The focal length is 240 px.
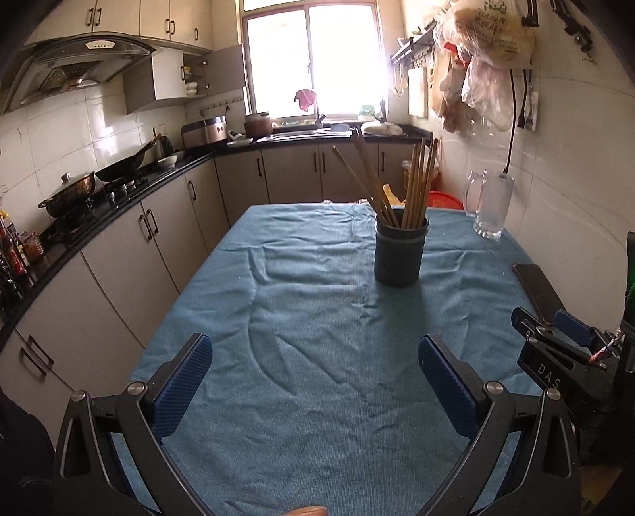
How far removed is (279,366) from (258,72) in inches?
90.36

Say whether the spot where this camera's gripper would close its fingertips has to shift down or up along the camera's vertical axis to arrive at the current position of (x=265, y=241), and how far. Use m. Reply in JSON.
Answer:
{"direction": "up", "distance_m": 0.083}

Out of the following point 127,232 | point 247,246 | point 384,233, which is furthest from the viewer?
point 127,232

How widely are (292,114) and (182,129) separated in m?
0.965

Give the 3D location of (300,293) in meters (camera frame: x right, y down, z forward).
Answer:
(-0.024, 0.045, 0.376)

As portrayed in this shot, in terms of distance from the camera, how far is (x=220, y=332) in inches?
12.52

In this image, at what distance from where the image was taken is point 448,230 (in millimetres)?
512

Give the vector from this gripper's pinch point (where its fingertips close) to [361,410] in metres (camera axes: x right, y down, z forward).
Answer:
(0.048, 0.120, 0.092)

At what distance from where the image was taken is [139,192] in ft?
2.923

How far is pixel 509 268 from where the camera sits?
38.2 centimetres

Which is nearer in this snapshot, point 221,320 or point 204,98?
point 221,320

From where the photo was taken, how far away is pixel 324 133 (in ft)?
4.842

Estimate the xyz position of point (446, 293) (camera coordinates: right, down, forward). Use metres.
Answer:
(0.209, 0.047, 0.351)

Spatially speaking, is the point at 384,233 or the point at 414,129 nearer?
the point at 384,233

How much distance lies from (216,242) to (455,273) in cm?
158.2

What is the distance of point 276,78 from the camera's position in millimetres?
1647

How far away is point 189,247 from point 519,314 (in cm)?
148.7

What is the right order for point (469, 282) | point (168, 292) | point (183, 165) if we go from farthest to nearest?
point (183, 165) → point (168, 292) → point (469, 282)

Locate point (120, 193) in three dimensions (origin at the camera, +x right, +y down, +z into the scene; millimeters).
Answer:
(-957, -347, 870)

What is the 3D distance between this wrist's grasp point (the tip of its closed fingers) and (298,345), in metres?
0.182

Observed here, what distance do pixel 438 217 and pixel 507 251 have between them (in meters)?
0.204

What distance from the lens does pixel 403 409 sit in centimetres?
21.6

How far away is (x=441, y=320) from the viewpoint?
1.015 feet

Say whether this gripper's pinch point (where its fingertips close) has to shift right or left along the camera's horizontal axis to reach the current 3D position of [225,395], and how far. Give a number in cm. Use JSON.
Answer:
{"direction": "left", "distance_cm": 10.5}

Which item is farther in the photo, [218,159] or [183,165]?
[218,159]

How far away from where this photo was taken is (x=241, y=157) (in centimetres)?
147.8

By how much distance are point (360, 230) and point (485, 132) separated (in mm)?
710
